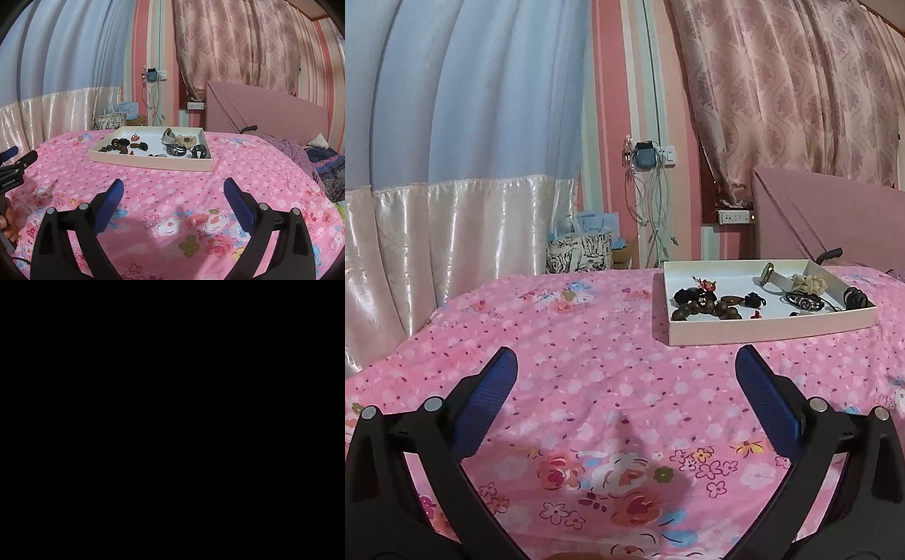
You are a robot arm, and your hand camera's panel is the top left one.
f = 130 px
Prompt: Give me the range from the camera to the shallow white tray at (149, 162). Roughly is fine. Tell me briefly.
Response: That's 0.31 m.

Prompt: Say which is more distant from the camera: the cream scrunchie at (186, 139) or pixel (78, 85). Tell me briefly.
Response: I'd go with pixel (78, 85).

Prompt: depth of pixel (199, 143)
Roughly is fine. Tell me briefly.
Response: Somewhere near 0.45 m.

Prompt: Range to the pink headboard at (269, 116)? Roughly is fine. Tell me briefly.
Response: That's 0.98 m.

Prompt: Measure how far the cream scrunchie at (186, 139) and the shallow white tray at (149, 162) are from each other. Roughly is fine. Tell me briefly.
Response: Just about 0.17 m.

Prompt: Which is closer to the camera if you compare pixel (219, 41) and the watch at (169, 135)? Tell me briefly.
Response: the watch at (169, 135)

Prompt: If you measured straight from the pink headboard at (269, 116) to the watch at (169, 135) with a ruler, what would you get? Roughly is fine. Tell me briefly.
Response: That's roughly 1.07 m.

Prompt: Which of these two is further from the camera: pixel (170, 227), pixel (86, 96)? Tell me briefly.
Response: Pixel (86, 96) is further.

